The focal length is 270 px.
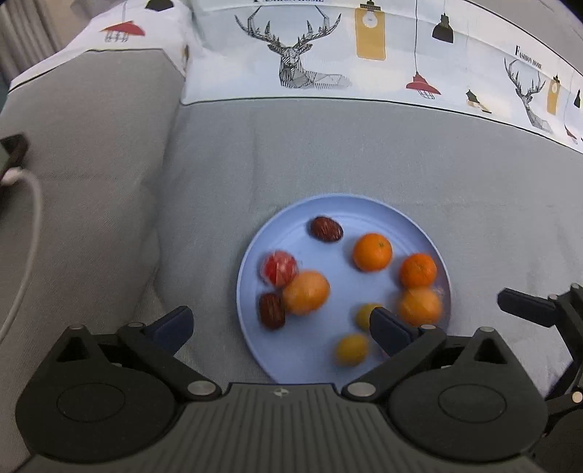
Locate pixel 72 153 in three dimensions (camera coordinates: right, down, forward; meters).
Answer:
(-0.166, -0.065, 0.150)

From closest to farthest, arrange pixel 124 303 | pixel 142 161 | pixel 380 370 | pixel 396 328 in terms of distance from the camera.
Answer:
pixel 380 370 → pixel 396 328 → pixel 124 303 → pixel 142 161

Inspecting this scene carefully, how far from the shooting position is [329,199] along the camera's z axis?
265mm

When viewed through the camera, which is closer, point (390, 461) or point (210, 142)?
point (390, 461)

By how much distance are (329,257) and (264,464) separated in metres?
0.22

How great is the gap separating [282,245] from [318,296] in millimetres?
62

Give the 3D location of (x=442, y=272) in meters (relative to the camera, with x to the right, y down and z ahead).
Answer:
(0.147, 0.034, 0.233)

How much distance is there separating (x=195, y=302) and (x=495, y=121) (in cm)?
61.8

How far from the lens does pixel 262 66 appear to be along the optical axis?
412 millimetres

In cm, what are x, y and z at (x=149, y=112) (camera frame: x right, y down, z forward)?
(-14.0, -12.5, 22.4)

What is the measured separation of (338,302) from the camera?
235 millimetres

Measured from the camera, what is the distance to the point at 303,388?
0.06 m

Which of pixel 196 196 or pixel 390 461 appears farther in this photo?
pixel 196 196

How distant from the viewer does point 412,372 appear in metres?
0.07

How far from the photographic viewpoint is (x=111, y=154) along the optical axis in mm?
175

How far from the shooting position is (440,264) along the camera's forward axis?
23.6cm

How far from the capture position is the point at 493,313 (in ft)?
0.76

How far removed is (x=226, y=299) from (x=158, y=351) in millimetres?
163

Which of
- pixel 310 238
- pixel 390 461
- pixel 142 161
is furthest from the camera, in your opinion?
pixel 310 238

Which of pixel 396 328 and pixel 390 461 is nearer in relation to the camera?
pixel 390 461

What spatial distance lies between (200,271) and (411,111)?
402 millimetres

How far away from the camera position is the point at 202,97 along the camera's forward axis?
1.234ft

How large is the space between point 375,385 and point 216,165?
301mm
